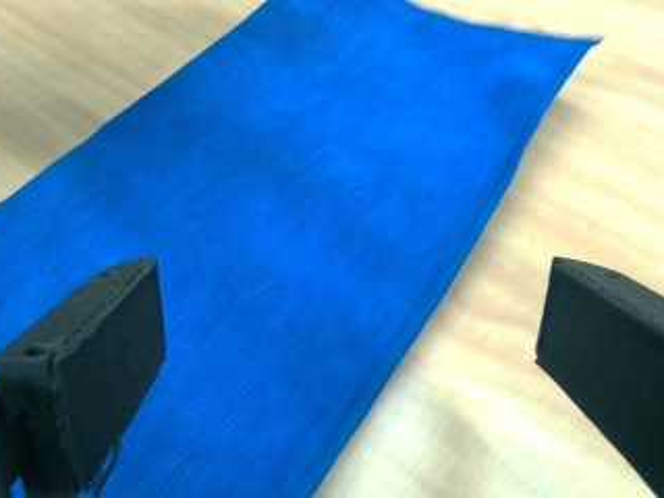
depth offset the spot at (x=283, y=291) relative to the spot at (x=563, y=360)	6 cm
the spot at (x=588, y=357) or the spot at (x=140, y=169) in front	The spot at (x=588, y=357)
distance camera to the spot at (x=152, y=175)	18 cm
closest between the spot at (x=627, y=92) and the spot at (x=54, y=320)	The spot at (x=54, y=320)
